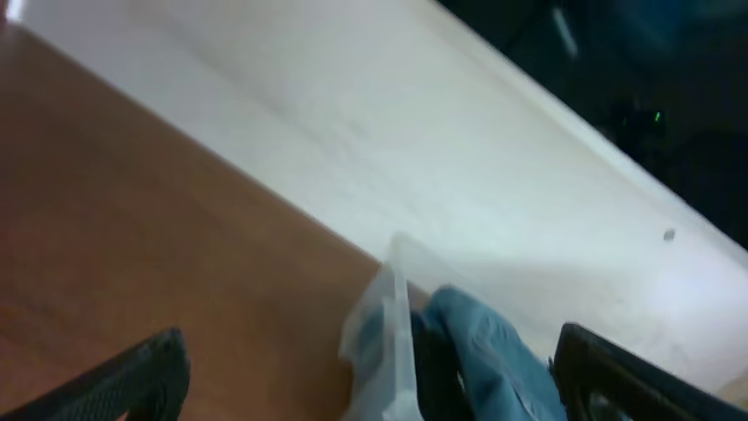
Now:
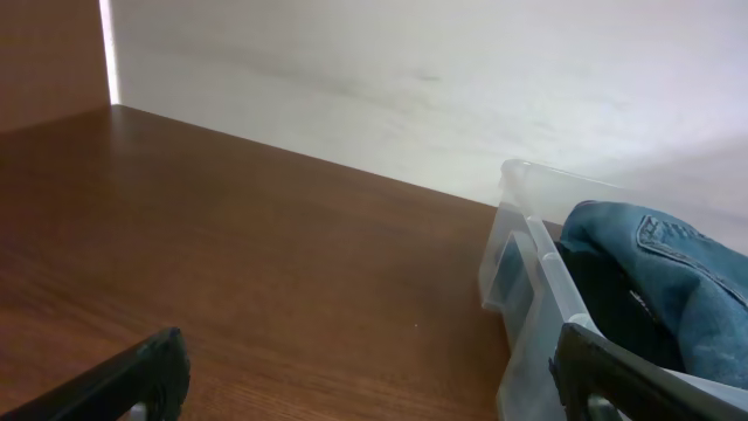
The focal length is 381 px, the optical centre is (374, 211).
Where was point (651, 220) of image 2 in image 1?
[489, 320]
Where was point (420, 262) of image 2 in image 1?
[296, 297]
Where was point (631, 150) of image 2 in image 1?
[498, 250]
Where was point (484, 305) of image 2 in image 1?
[340, 355]
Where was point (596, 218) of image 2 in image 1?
[452, 306]
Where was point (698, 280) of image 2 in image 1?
[501, 380]
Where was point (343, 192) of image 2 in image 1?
[244, 206]
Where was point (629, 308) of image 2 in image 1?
[452, 387]
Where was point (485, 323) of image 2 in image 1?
[336, 370]
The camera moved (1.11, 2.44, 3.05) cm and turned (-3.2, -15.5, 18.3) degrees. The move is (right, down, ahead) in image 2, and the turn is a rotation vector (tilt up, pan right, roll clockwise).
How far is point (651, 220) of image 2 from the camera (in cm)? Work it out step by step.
Match in image 1: (489, 320)
Lens distortion: small
Without the rotation = (489, 320) rotated by (3.2, 15.5, -18.3) degrees = (641, 247)
Shift in y = 247 - 220 = 27 px
Pixels from centre = 247 - 211 = 36 px
Depth = (focal length · move down - pixels from centre · move ahead) / shift = (381 · 2.44 - 36 · 3.05) / 27 = (929.64 - 109.8) / 27 = 819.84 / 27 = 30.4 cm
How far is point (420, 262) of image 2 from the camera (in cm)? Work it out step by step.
Match in image 1: (296, 297)
Lens distortion: small
Without the rotation = (296, 297) rotated by (3.2, 15.5, -18.3) degrees = (426, 278)
Shift in y = 278 - 262 = 16 px
Pixels from centre = 278 - 211 = 67 px
Depth = (focal length · move down - pixels from centre · move ahead) / shift = (381 · 2.44 - 67 · 3.05) / 16 = (929.64 - 204.35) / 16 = 725.29 / 16 = 45.3 cm
